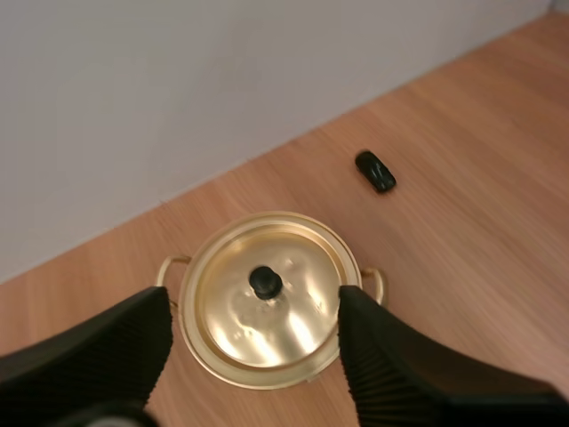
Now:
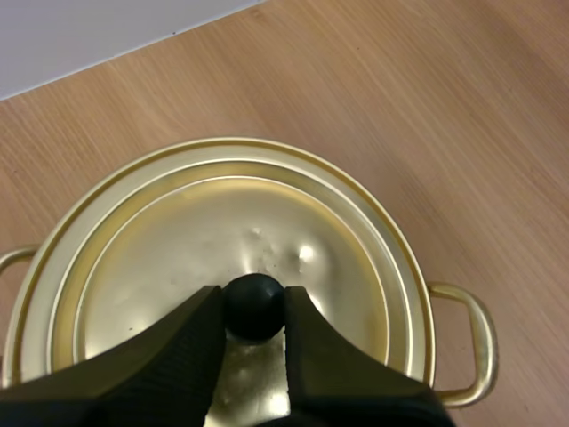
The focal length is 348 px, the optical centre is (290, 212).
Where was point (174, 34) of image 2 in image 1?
[248, 160]
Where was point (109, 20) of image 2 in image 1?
[215, 158]
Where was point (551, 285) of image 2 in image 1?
[490, 292]
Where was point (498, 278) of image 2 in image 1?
[448, 288]
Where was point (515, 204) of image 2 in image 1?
[463, 240]
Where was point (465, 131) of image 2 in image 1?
[426, 196]
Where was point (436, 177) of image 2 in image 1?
[404, 226]
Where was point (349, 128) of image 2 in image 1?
[347, 201]
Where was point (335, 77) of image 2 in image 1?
[340, 173]
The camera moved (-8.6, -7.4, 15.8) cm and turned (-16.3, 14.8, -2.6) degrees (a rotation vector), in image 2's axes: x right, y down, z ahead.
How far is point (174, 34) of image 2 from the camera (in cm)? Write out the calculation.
Same point in image 1: (248, 160)
Lens distortion: small
Without the rotation = (248, 160) rotated by (16.3, -14.8, 2.6) degrees = (148, 38)
Parallax in x = 148 - 174 = -26 px
Pixels from centre = 148 - 290 = -142 px
Depth = (focal length * move right - pixels from centre * move ahead) / parallax = (348 * (-8.6) - (-142) * 15.8) / (-26) = (-2992.8 - (-2243.6)) / (-26) = -749.2 / (-26) = 28.8 cm
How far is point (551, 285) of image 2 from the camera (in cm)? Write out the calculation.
Same point in image 1: (490, 292)
Lens distortion: small
Without the rotation = (490, 292) rotated by (16.3, -14.8, 2.6) degrees = (379, 194)
Parallax in x = 379 - 551 = -172 px
Pixels from centre = 379 - 290 = 89 px
Depth = (focal length * move right - pixels from centre * move ahead) / parallax = (348 * (-8.6) - 89 * 15.8) / (-172) = (-2992.8 - 1406.2) / (-172) = -4399 / (-172) = 25.6 cm
